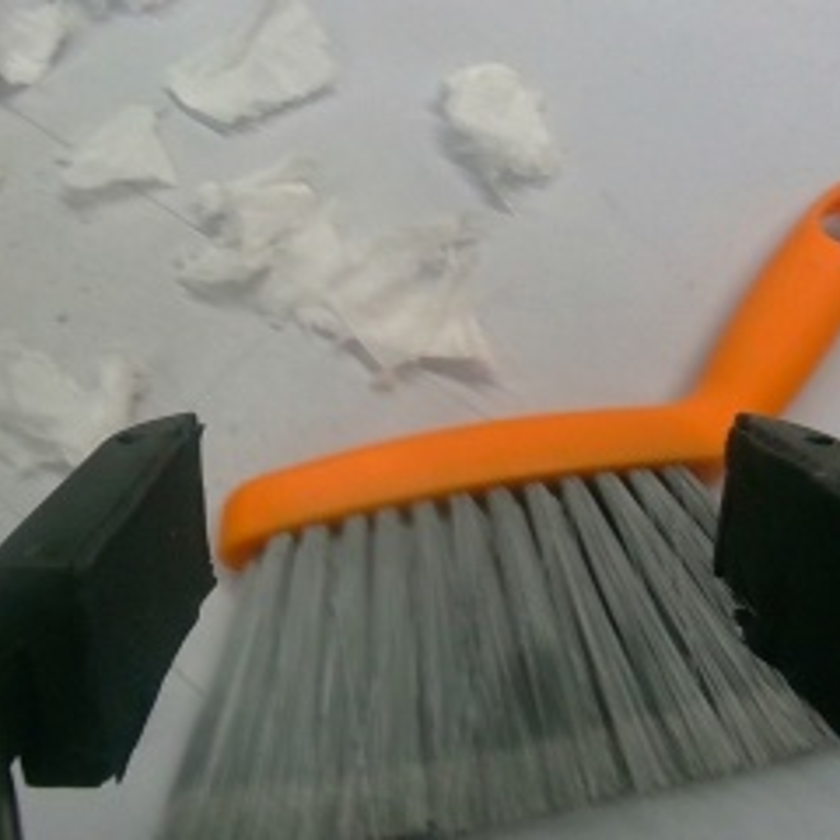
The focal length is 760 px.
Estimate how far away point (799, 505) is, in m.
0.082
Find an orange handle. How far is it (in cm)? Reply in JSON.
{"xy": [463, 460], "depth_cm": 16.3}
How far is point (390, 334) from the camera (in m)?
0.198
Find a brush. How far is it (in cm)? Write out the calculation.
Location: (491, 670)
Opposite edges: (486, 426), (668, 785)
Apparent span = √((668 - 486)² + (785 - 426)²) = 402 px
Physical span ≈ 7.7 cm
Depth = focal length · physical span / apparent span = 760 · 7.7 / 402 = 14.6 cm
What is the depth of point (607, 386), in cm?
19.5
